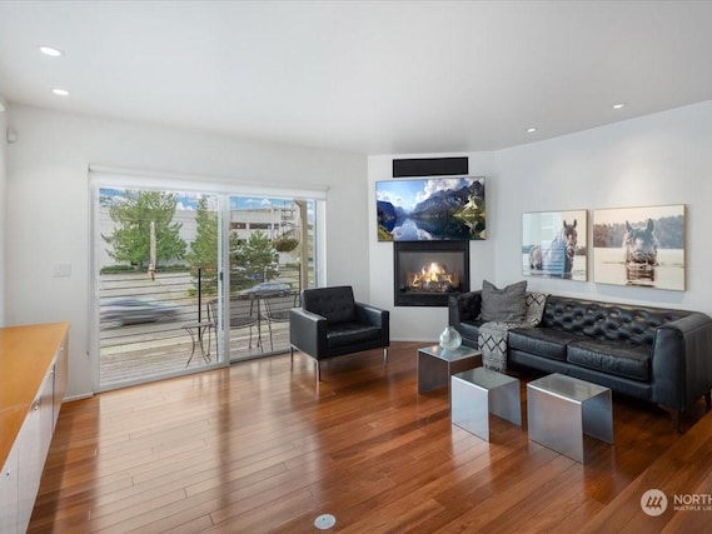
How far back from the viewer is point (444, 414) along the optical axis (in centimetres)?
320

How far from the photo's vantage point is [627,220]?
3.88 metres

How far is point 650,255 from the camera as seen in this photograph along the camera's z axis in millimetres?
3710

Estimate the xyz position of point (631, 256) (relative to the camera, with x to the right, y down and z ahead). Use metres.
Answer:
(2.87, -0.10, 3.85)

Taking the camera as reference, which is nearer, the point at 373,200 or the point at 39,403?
the point at 39,403

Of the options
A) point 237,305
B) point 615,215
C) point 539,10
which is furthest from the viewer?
point 237,305

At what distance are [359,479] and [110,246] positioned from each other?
3385mm

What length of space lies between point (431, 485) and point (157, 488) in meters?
1.66

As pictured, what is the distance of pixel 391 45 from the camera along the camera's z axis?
2.46m

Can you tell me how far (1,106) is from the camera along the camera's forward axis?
9.98 feet

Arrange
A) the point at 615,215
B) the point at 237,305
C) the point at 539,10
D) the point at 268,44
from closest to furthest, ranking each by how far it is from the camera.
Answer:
the point at 539,10 → the point at 268,44 → the point at 615,215 → the point at 237,305

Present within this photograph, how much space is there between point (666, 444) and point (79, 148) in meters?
5.47

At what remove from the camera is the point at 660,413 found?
3076mm

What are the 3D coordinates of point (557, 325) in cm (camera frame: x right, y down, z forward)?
(228, 66, 421)

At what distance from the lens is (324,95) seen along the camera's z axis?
10.8ft

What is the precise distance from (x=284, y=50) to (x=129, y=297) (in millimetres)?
3058

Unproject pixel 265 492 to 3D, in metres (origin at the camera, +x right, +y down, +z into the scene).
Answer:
(-0.53, 1.34, 2.28)

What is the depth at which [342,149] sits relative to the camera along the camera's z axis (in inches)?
204

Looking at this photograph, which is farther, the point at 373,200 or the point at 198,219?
the point at 373,200

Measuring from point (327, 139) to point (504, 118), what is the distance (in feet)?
6.71

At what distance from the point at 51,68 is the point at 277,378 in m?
3.24

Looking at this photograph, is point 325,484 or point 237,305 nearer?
point 325,484

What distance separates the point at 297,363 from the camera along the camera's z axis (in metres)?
4.68
